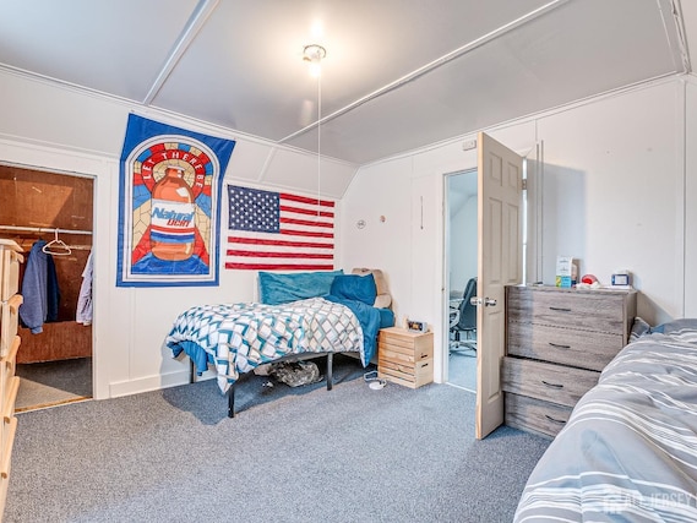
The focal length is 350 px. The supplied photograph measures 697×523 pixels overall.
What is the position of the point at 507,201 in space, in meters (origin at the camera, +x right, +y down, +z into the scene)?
(1.25, -0.47, 2.81)

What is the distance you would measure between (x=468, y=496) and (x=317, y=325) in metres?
1.82

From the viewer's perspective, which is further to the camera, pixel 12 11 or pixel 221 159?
pixel 221 159

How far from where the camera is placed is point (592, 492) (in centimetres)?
68

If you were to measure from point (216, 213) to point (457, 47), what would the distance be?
276 cm

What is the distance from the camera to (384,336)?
3.83 m

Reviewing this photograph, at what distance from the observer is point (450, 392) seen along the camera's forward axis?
3442 millimetres

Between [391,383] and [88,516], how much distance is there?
2599mm

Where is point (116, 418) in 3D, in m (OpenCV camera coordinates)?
(-1.82, 1.23, 2.73)

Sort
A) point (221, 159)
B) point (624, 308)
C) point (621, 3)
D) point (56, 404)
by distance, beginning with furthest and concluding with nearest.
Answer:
point (221, 159), point (56, 404), point (624, 308), point (621, 3)

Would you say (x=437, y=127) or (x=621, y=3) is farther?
(x=437, y=127)

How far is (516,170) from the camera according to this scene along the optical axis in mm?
2961

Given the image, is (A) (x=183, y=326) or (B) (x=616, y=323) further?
(A) (x=183, y=326)

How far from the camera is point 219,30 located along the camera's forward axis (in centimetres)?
197

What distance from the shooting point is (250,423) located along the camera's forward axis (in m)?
2.70

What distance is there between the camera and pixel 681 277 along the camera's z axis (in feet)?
8.05

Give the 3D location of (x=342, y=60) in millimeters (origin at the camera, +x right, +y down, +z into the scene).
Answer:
(-43, -1297, 2283)

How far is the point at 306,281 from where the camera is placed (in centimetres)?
429

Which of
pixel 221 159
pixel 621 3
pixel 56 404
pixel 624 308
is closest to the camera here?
pixel 621 3

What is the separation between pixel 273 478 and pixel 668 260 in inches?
117

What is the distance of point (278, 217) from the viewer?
14.3ft

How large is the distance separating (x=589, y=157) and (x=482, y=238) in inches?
51.1

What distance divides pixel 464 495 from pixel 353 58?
262 cm
